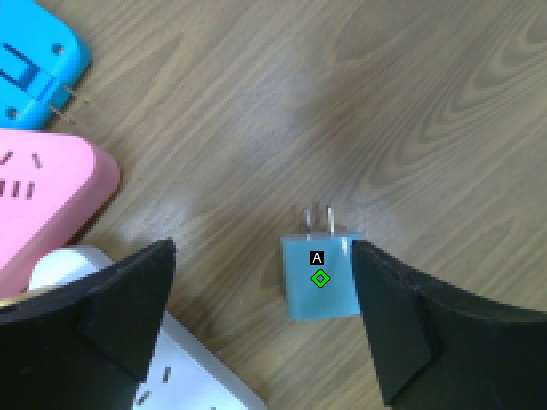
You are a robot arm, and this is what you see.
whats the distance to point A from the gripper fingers 3.9 cm.
